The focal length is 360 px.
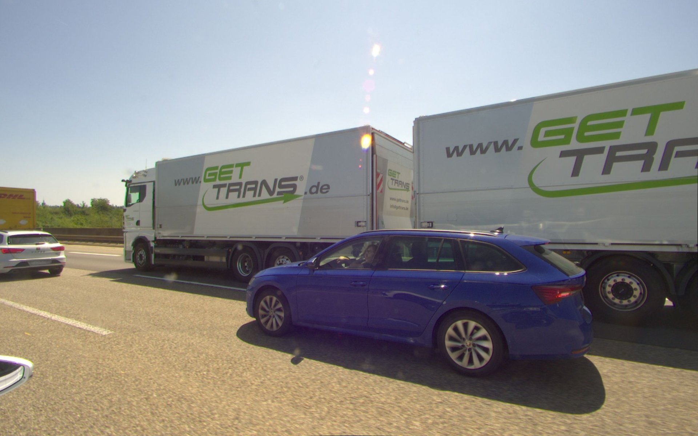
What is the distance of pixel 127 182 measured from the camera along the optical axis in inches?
517

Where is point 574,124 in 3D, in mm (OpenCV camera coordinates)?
(3651, -1570, 5799)

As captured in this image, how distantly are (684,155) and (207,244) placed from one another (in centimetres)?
1181

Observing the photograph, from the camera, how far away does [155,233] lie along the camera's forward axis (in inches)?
469

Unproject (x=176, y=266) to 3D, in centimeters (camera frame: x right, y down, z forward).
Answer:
(-667, 155, 1372)

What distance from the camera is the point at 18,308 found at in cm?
665

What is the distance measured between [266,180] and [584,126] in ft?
22.8

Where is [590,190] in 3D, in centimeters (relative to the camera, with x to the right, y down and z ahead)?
(381, -52, 565)

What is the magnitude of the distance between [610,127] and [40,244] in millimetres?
14648

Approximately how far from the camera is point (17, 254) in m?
10.4

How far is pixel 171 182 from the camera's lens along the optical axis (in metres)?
11.5

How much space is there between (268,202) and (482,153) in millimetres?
5390

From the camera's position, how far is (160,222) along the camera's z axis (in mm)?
11783

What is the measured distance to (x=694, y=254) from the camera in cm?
540

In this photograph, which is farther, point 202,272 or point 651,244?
point 202,272

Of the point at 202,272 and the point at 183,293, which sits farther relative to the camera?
the point at 202,272

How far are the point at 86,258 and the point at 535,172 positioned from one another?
1944 centimetres

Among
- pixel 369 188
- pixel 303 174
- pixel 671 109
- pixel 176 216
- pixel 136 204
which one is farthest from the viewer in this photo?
pixel 136 204

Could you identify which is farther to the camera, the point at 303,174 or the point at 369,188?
the point at 303,174

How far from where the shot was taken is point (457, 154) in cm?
675

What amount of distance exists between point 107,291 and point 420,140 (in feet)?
25.8

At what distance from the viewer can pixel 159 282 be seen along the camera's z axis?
979cm

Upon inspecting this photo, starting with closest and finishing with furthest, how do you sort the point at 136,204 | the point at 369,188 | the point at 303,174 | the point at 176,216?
the point at 369,188, the point at 303,174, the point at 176,216, the point at 136,204
